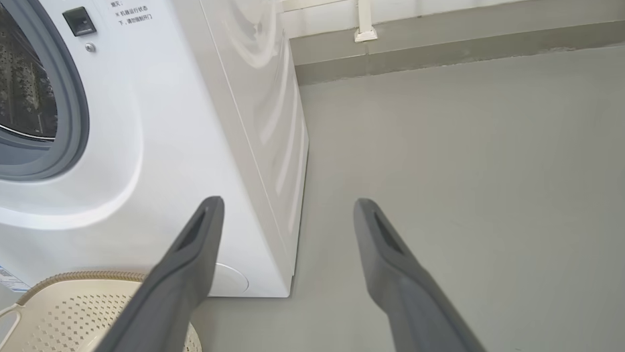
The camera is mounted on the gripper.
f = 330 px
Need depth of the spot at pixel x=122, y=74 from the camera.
Around 27.9 cm
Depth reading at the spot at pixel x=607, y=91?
Around 78.7 cm
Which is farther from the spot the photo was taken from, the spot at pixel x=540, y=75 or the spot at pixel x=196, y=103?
The spot at pixel x=540, y=75
